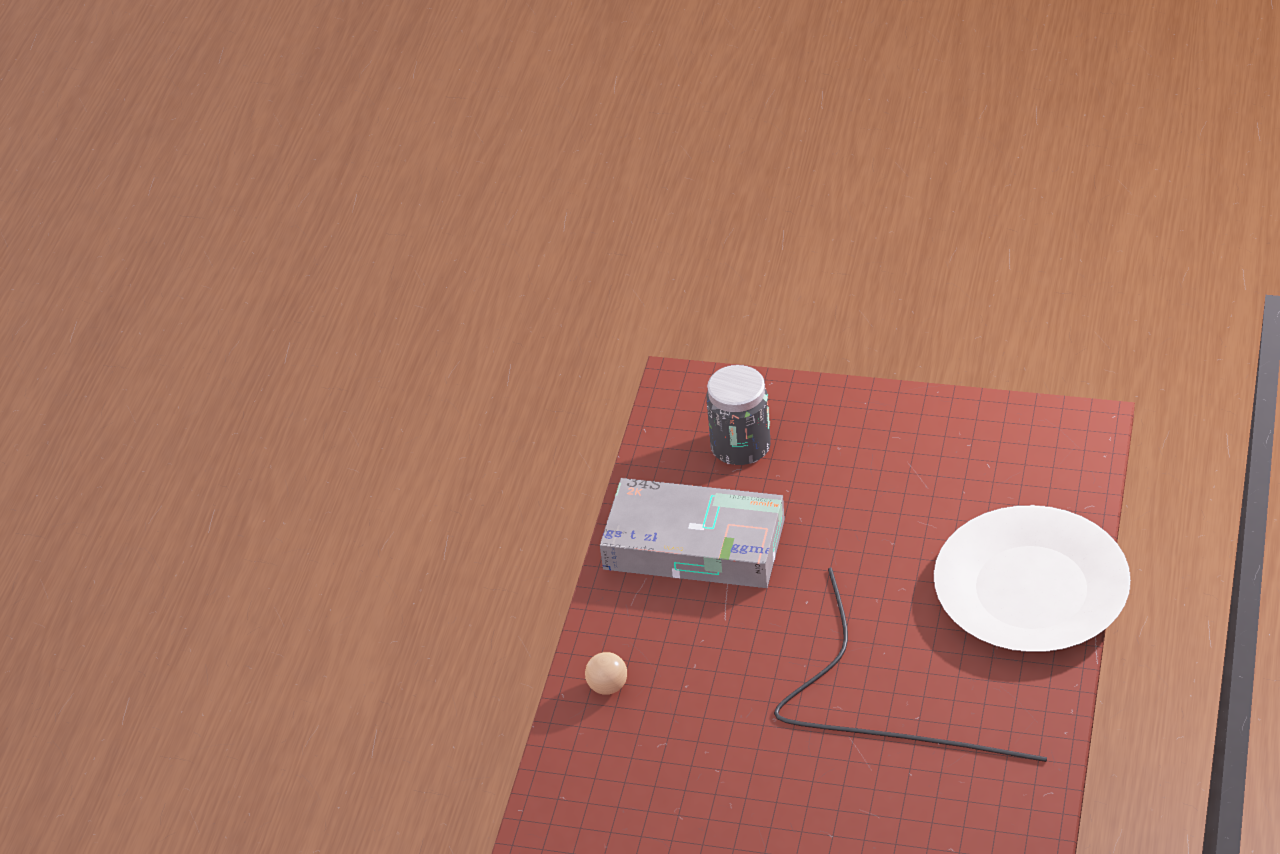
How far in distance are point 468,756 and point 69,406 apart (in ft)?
3.375

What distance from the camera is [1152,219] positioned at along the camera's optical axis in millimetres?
4423

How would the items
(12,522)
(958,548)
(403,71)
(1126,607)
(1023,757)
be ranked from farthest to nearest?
(403,71), (12,522), (1126,607), (958,548), (1023,757)

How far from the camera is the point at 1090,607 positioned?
2.716 metres

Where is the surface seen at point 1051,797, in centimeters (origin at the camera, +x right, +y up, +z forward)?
(39.8, -35.9, 256.2)

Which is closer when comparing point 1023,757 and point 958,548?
point 1023,757

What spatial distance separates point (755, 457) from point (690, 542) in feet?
0.539

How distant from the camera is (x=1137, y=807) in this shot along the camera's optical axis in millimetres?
3586

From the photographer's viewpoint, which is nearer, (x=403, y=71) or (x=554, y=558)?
(x=554, y=558)

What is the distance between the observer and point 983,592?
2747 millimetres

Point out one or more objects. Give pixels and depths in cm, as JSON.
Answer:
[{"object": "box", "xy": [693, 532], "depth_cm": 279.2}]

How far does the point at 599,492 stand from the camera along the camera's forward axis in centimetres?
408.5

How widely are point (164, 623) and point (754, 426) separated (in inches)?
55.68

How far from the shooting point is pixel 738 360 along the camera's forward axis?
4266 millimetres

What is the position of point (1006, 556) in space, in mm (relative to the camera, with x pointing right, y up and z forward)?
(385, -136, 2780)

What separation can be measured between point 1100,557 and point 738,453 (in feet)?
1.344

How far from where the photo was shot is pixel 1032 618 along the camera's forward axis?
271.7 centimetres

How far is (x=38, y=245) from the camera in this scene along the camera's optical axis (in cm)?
461.7
